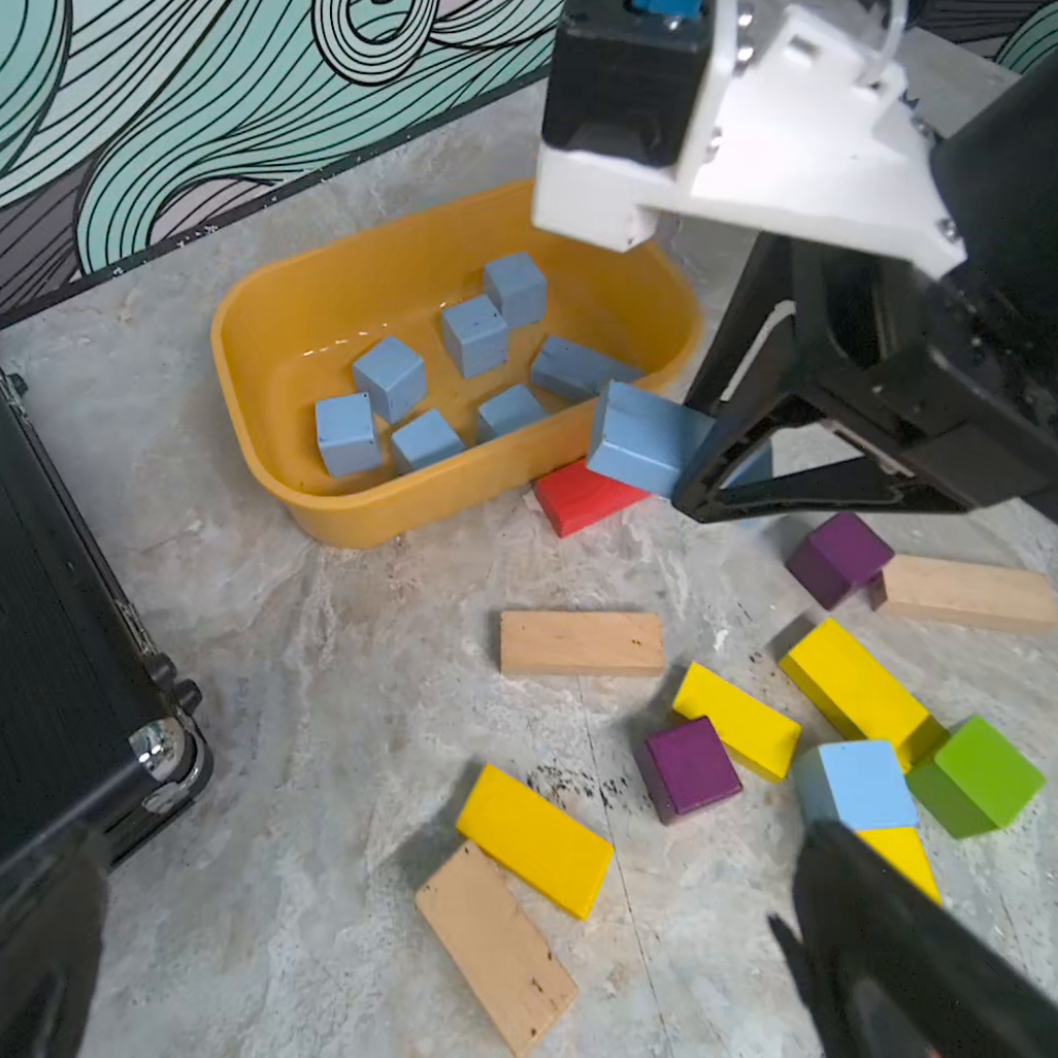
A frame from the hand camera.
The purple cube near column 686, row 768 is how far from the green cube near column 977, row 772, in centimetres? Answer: ~11.3 centimetres
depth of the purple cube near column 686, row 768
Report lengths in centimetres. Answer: ~28.0 centimetres
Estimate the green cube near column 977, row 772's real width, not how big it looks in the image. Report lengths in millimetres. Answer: ~41 millimetres
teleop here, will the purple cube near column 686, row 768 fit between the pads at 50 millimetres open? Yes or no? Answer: yes
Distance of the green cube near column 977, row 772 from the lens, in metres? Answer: ~0.273 metres
